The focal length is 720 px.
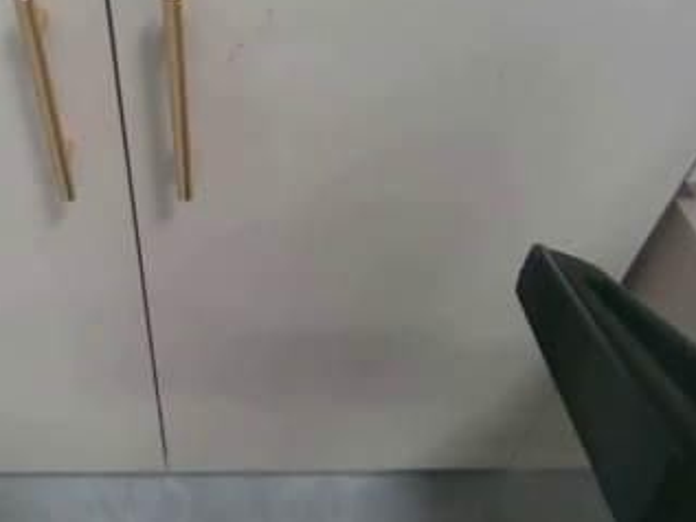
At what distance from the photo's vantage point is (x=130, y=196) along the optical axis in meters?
0.494

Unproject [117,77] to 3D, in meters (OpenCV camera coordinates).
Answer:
(-0.141, -0.113, 0.425)

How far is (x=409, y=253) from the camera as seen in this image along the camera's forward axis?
1.912 feet

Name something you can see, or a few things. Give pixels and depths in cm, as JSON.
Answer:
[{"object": "white cabinet doors", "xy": [99, 91], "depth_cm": 42.8}]

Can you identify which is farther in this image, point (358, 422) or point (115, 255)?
point (358, 422)

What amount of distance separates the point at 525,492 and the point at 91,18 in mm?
813

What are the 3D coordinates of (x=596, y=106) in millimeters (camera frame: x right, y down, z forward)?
(155, -99, 506)

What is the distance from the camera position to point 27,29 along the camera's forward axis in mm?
364

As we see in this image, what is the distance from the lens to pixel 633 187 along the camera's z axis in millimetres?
570

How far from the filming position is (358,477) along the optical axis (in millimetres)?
942

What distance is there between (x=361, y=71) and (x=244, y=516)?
62.2 cm

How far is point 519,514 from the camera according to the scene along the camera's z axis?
3.094 feet

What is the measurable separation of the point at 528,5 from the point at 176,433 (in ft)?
1.713

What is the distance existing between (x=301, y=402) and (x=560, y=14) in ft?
1.400

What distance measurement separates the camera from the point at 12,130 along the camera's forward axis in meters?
0.438

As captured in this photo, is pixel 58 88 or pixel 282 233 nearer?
pixel 58 88

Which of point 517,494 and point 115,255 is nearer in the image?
point 115,255

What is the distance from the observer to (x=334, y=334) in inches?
25.43
